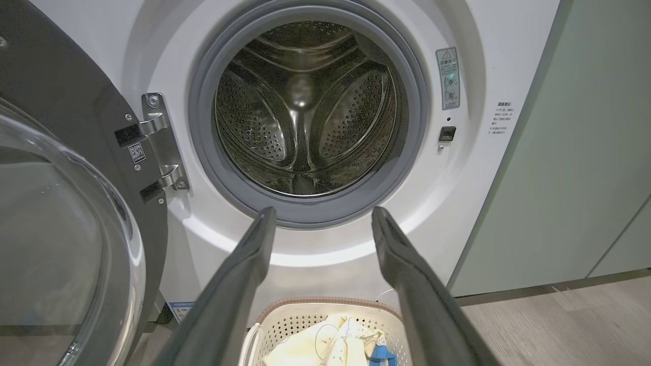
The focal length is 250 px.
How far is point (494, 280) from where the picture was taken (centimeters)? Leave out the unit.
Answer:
54.5
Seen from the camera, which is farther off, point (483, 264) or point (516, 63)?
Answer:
point (483, 264)
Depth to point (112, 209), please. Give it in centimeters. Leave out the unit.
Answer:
19.0
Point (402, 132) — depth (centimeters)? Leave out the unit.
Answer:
36.9
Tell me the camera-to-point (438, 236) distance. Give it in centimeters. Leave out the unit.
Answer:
44.4
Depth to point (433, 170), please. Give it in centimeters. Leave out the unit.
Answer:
39.1
